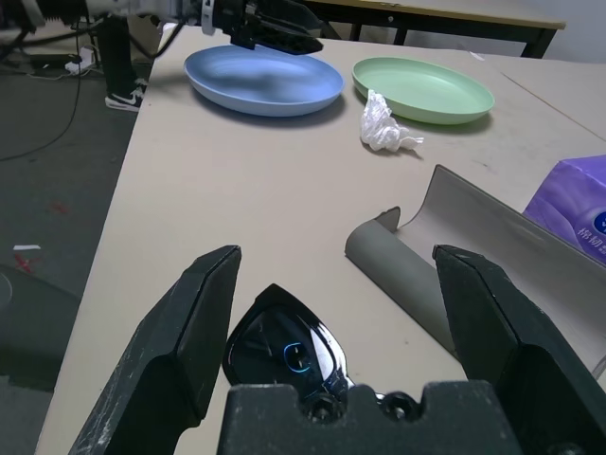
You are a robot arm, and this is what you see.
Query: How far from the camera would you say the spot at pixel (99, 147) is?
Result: 158.1 cm
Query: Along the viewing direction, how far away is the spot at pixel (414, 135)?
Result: 43.0 cm
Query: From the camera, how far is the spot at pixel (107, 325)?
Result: 19.4 cm
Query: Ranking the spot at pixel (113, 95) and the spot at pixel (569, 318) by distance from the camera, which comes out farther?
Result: the spot at pixel (113, 95)
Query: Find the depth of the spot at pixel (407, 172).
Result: 36.3 cm
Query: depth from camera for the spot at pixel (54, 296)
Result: 39.2 cm
